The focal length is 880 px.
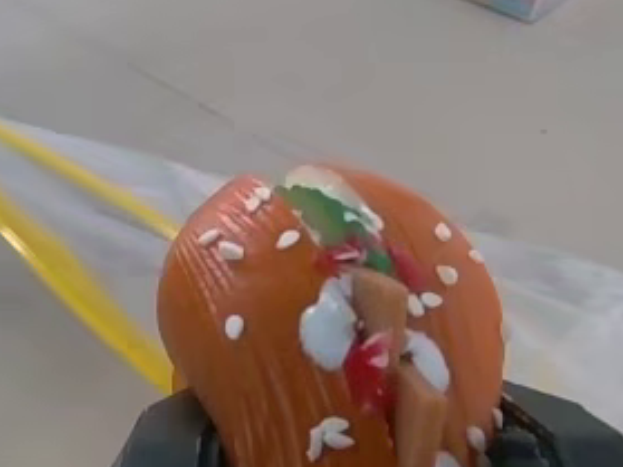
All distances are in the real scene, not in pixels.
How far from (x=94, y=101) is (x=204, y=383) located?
28.9 cm

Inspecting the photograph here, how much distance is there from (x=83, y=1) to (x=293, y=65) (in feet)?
0.347

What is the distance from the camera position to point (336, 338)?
0.232 ft

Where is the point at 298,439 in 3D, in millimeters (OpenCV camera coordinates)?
(-1, 16, 68)

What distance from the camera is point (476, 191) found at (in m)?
0.338

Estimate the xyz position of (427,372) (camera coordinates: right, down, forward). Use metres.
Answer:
(0.009, 0.011, 0.072)

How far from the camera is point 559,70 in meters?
0.426

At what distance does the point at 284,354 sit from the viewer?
72 millimetres

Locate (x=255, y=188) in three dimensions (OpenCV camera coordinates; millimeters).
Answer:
(-5, -4, 86)

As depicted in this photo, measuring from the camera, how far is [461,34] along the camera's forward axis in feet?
1.449

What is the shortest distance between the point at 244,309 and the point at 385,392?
15 millimetres

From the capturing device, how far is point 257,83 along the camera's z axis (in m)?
0.377

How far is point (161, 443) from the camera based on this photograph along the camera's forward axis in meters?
0.072

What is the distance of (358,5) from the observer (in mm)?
451

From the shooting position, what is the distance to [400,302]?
0.240 feet
